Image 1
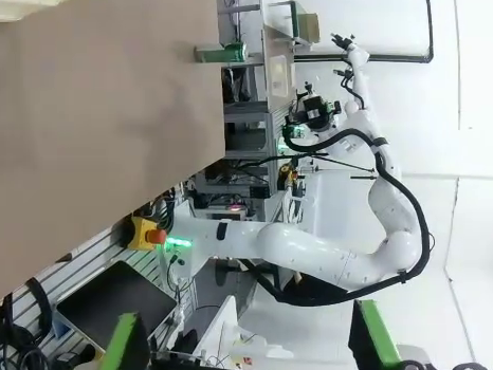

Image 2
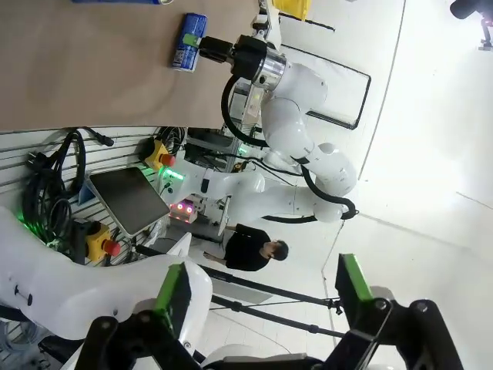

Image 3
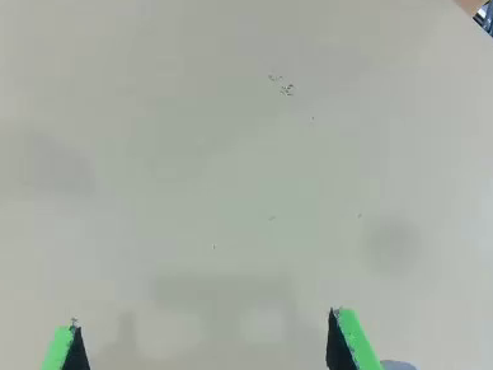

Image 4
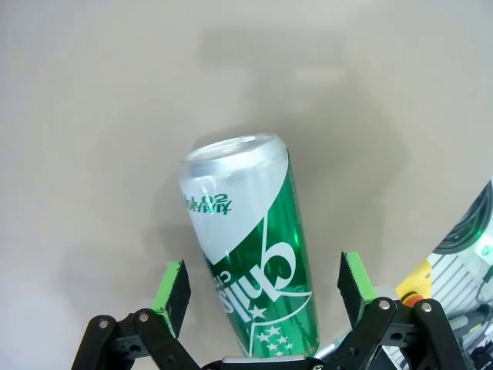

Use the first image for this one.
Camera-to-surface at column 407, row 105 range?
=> 14.0ft
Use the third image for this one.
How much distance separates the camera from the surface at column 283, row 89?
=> 1.0ft
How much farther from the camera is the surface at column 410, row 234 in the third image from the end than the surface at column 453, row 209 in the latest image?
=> 14.5ft
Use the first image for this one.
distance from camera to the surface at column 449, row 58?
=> 12.9ft
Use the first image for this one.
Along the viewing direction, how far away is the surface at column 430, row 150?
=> 14.2ft
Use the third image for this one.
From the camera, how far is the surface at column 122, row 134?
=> 0.9ft
